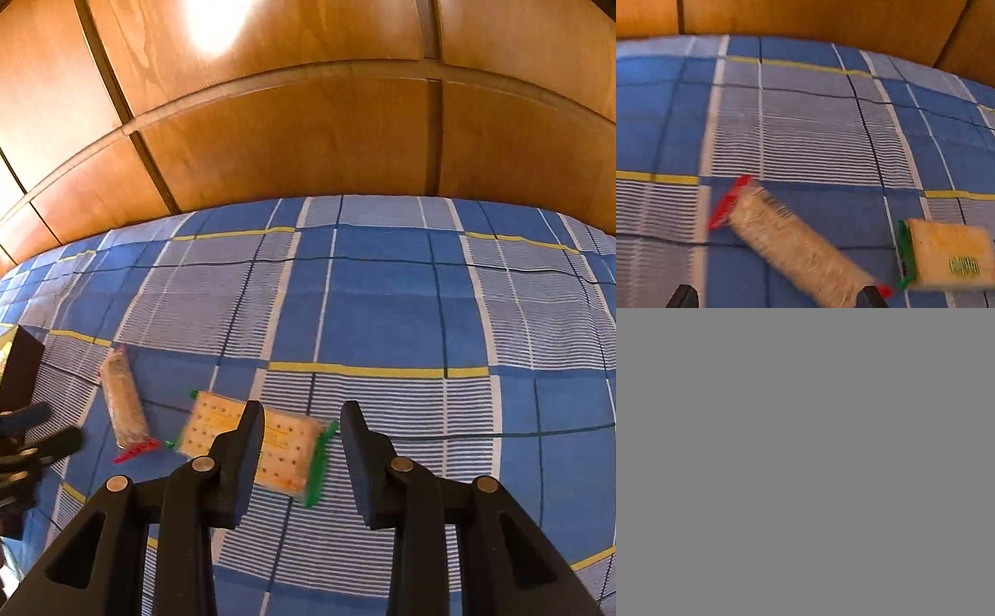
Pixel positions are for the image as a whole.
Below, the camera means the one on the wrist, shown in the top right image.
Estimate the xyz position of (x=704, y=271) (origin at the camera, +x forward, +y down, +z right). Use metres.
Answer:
(0.149, 0.066, -0.058)

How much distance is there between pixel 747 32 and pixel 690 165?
0.781 feet

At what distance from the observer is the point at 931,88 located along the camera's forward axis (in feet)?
1.156

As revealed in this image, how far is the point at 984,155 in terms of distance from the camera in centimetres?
29.5

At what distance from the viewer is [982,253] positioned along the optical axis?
0.185 m

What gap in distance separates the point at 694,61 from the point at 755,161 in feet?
0.476

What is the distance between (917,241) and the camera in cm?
17.8

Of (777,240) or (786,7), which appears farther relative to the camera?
(786,7)

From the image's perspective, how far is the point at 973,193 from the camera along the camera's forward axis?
0.816 feet

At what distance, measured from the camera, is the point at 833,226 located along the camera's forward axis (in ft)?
0.625

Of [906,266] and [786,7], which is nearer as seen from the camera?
[906,266]

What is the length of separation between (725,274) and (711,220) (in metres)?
0.036

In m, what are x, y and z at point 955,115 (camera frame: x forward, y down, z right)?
(0.328, -0.055, 0.185)

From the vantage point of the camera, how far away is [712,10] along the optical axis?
1.077 feet

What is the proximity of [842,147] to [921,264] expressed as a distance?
113 mm

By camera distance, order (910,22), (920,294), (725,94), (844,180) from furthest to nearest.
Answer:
(910,22), (725,94), (844,180), (920,294)

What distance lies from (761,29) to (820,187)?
251mm

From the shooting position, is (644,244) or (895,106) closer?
(644,244)

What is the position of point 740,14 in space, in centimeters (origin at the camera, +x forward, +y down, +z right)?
(33.9, -18.3, -7.7)

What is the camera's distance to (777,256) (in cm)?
15.1

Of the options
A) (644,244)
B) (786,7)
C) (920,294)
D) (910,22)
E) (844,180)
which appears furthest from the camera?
(910,22)

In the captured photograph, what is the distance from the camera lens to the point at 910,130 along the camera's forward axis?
0.918ft

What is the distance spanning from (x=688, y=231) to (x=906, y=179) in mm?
175
